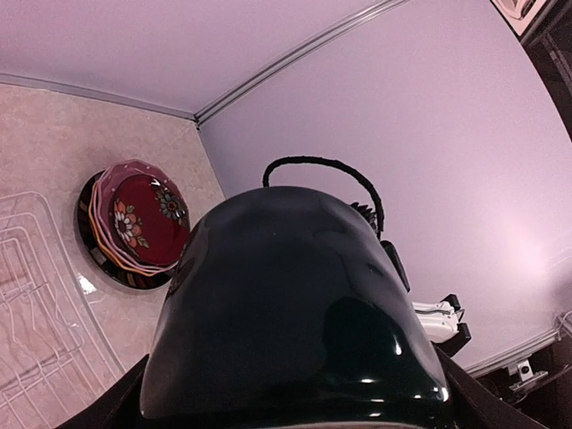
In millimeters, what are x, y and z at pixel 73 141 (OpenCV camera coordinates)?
(-381, -131, 465)

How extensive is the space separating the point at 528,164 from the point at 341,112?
0.524 meters

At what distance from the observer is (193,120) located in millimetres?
914

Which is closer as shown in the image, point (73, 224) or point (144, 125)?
point (73, 224)

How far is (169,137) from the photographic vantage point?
735 mm

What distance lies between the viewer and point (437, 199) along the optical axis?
740mm

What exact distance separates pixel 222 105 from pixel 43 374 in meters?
0.835

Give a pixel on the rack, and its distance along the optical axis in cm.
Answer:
[36, 295], 31.4 cm

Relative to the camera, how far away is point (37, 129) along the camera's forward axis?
0.400 meters

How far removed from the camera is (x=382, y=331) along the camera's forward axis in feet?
0.219

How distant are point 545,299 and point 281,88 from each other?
96.3cm

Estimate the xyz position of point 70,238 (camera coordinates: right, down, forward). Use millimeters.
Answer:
(-328, 35, 399)

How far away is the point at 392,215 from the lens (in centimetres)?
78.4

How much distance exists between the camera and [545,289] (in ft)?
2.106

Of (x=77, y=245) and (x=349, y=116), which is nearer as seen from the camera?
(x=77, y=245)

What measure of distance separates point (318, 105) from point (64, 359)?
31.53 inches

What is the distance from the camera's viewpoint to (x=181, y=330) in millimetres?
73
